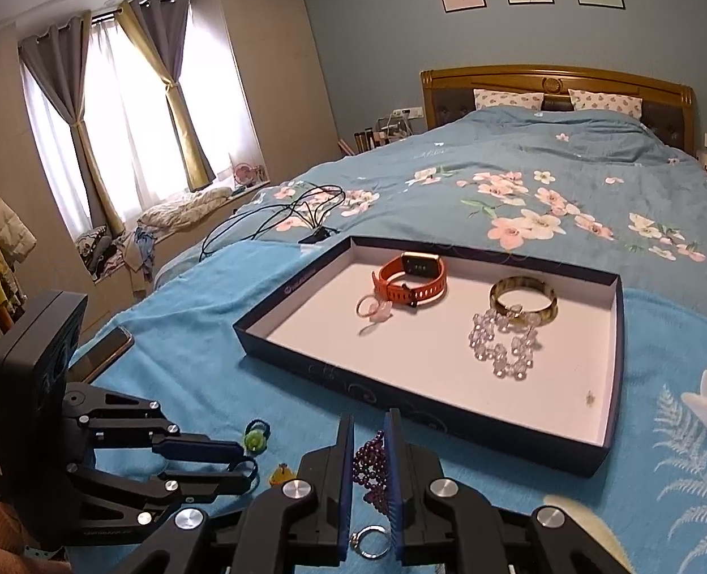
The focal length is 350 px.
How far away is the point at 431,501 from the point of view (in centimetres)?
6.9

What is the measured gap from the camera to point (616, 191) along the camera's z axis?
0.735 metres

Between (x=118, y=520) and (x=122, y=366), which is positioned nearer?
(x=118, y=520)

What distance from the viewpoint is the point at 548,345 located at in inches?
9.14

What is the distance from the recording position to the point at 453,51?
1.908 metres

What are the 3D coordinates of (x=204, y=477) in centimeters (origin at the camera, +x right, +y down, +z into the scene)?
(-8.7, 10.4, 16.3)

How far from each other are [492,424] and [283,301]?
0.234m

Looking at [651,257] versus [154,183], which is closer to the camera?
[651,257]

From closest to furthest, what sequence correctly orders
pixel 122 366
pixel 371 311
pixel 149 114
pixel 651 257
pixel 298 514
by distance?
pixel 298 514
pixel 371 311
pixel 122 366
pixel 651 257
pixel 149 114

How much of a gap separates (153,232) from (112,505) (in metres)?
2.223

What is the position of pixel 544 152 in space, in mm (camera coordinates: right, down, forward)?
(671, -509, 1055)

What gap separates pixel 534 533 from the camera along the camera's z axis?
0.053 m

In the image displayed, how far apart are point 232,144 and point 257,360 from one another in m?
2.712

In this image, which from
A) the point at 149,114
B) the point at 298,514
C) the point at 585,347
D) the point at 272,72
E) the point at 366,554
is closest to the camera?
the point at 298,514

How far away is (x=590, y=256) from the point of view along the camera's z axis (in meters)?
0.438

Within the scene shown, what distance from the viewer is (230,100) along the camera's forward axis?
2.276 m

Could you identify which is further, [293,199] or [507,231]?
[293,199]

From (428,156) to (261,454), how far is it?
1.082 metres

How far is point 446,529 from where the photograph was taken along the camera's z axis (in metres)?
0.062

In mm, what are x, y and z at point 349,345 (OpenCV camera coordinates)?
(-3, 48, 286)

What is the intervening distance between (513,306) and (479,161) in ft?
2.436

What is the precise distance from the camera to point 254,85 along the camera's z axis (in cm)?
220.6

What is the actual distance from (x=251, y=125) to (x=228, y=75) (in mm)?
469
